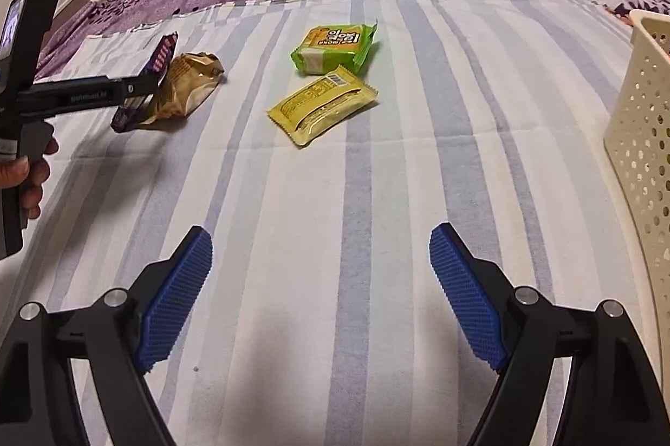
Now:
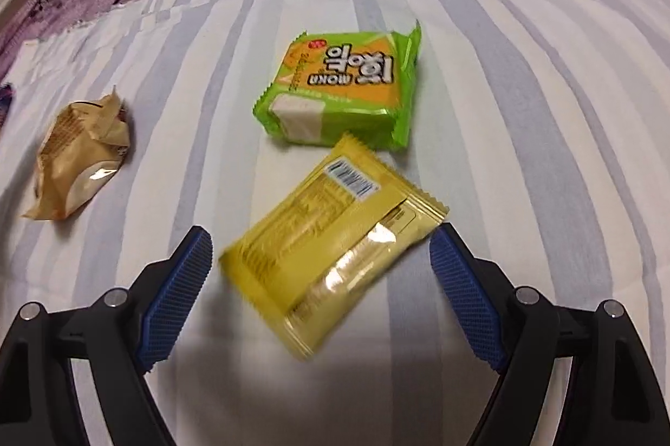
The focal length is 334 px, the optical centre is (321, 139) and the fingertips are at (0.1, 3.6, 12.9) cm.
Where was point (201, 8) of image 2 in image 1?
[251, 18]
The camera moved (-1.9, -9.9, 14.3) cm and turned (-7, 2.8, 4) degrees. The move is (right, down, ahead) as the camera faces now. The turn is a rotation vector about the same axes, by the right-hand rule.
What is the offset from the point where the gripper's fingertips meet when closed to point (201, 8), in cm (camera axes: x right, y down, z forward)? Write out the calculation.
In image 1: (251, 18)
Lens distortion: large, but it has little effect on this depth
Without the rotation = (251, 18) rotated by (7, -2.8, -4) degrees = (219, -26)
Shift in y = -26 - 8 = -34 px
Pixels from centre = -26 - 139 = -165 px
Depth = (focal length * move down - pixels from centre * move ahead) / shift = (334 * (-9.9) - (-165) * 14.3) / (-34) = (-3306.6 - (-2359.5)) / (-34) = -947.1 / (-34) = 27.9 cm
Right of the camera: about -11.1 cm
Down from the camera: about -12.2 cm
From the fingertips = (right, down, depth) - fingertips = (-11.1, -12.2, 27.9) - (0.1, 3.6, 12.9) = (-11.2, -15.8, 15.0) cm
Is that point where the fingertips would close? no
